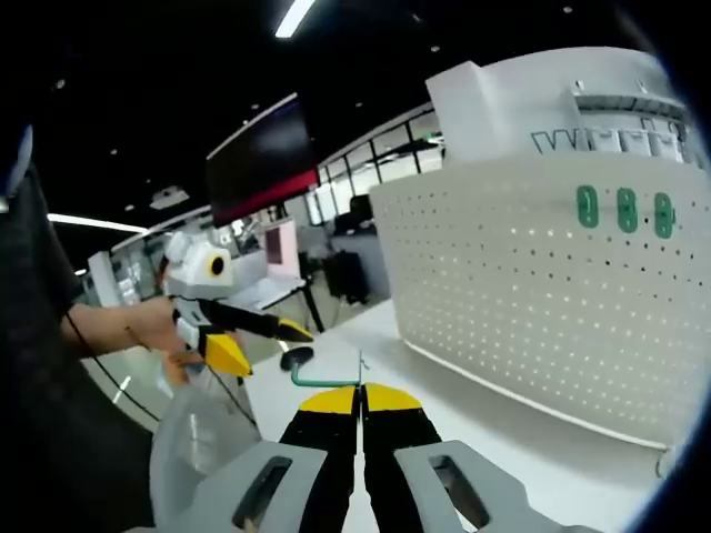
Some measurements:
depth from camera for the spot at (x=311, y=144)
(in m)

0.633m

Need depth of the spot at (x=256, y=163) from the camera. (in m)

0.713m

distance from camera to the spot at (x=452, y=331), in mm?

401mm

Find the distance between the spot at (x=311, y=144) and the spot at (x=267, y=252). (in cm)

58.8cm

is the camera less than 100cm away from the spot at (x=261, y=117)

Yes

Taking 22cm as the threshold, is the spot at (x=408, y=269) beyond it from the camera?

Yes

